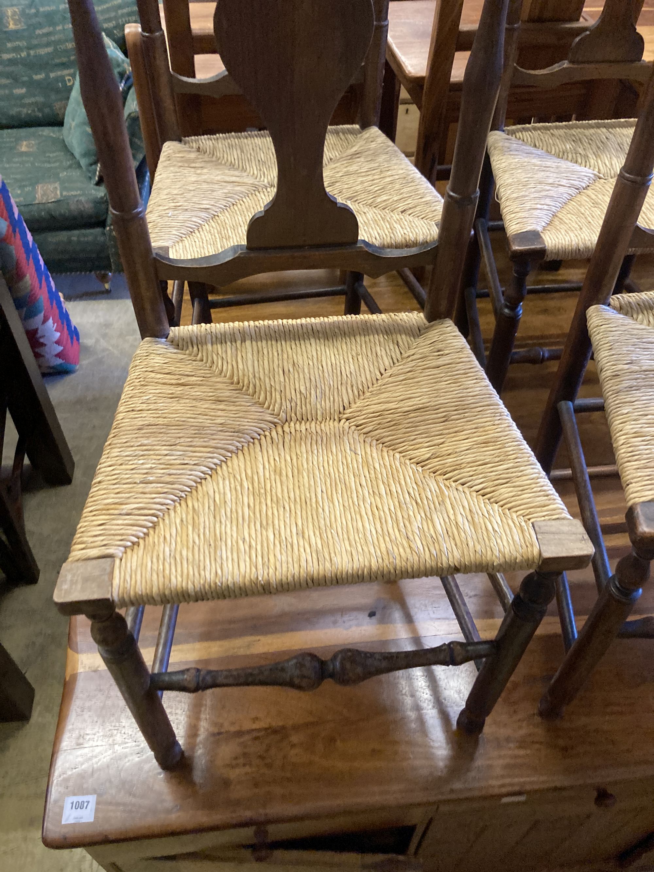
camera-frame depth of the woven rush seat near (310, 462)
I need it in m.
0.97 m

